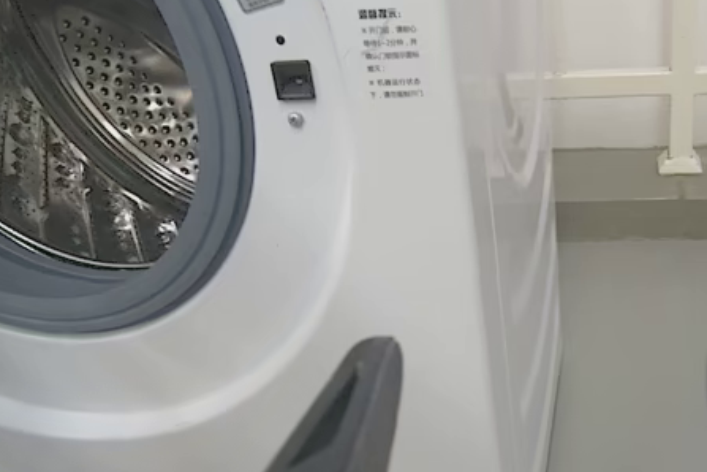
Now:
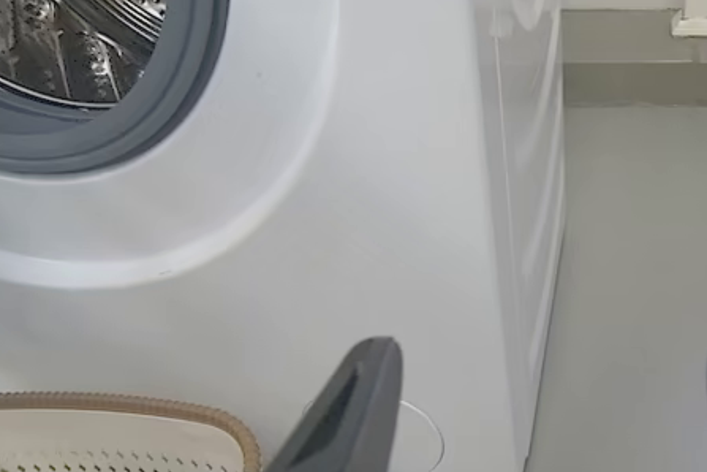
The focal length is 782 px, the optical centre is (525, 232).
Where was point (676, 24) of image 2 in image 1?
[662, 163]
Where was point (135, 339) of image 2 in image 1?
out of view
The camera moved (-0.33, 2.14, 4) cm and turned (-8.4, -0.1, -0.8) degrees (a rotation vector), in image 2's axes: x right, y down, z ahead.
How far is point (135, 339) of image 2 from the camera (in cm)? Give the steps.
In image 1: out of view, so can't triangulate
Depth by eye: about 52.1 cm
